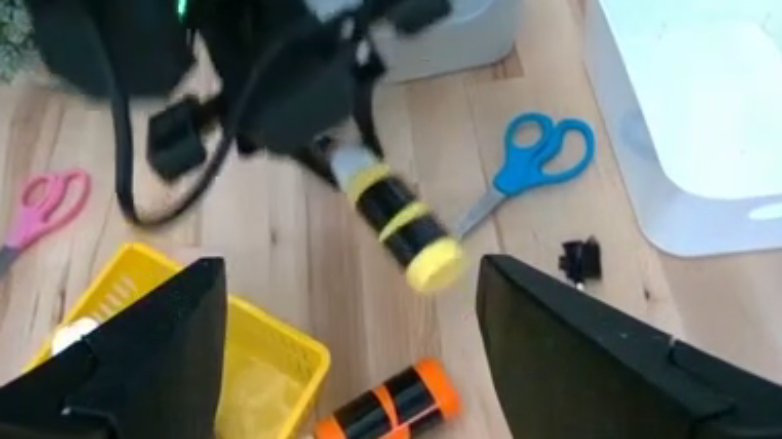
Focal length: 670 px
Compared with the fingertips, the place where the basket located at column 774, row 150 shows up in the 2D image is higher.
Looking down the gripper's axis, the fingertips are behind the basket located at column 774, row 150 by 29.6 centimetres.
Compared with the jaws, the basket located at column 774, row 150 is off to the right.
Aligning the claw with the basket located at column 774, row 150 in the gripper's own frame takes 28.4 centimetres to the right and 7.1 centimetres down.
